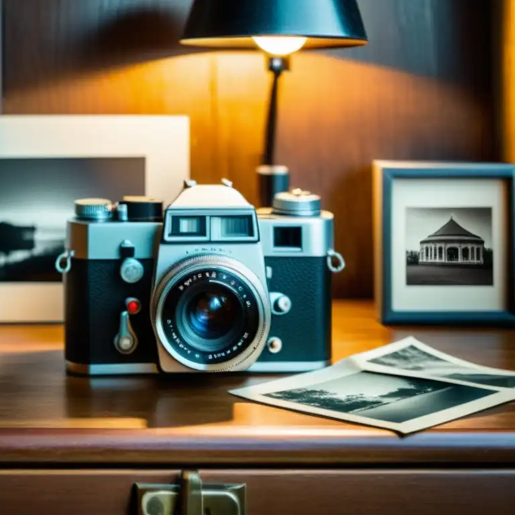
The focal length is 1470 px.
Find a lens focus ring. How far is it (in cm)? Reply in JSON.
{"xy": [211, 314], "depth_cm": 74.9}
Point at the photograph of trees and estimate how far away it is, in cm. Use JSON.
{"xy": [382, 396], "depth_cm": 72.5}
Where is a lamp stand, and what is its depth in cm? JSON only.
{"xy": [268, 168], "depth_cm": 87.4}
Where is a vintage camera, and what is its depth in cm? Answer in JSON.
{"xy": [198, 283], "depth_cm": 73.1}
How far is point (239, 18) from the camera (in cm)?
78.2
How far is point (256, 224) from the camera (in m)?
0.747
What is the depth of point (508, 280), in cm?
86.8
